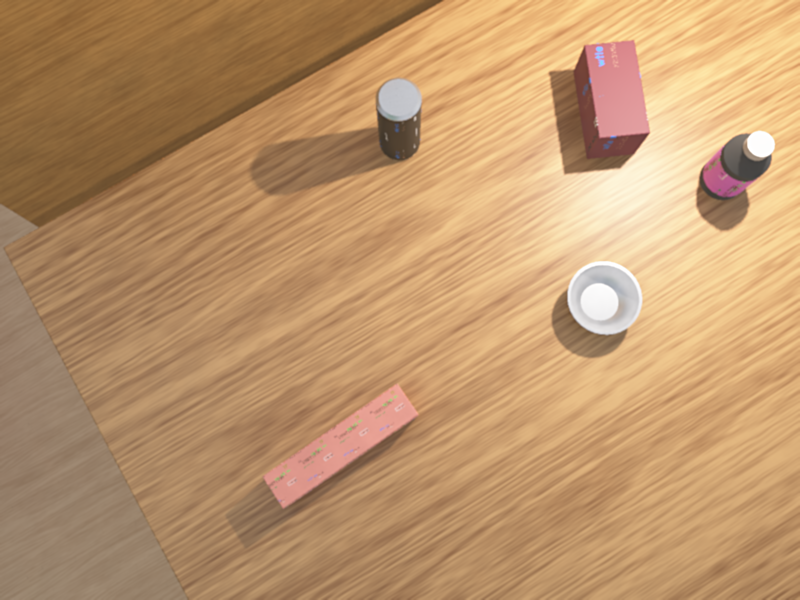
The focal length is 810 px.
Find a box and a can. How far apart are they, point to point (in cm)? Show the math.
Box: at (611, 99), depth ≈ 98.3 cm
Can: at (399, 118), depth ≈ 91.6 cm
Difference across the image ≈ 26.1 cm
Depth difference = 98.3 − 91.6 = 6.7 cm
Total distance = √(difference across the image² + depth difference²) = √(26.1² + 6.7²) = 26.9 cm
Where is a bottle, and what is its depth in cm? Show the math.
Location: (737, 165)
Edges: (721, 148), (754, 180)
Span in the image = √((754 − 721)² + (180 − 148)²) = 46 px
Physical span ≈ 5.4 cm
Depth = focal length × physical span ÷ span in the image = 810 × 5.4 ÷ 46 = 95.1 cm
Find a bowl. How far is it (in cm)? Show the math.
Location: (604, 298)
Edges: (568, 298), (641, 298)
Span in the image = 641 − 568 = 73 px
Physical span ≈ 8.7 cm
Depth = focal length × physical span ÷ span in the image = 810 × 8.7 ÷ 73 = 96.5 cm
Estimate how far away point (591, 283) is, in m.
1.01
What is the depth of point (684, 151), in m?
1.04
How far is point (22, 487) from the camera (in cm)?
188.5
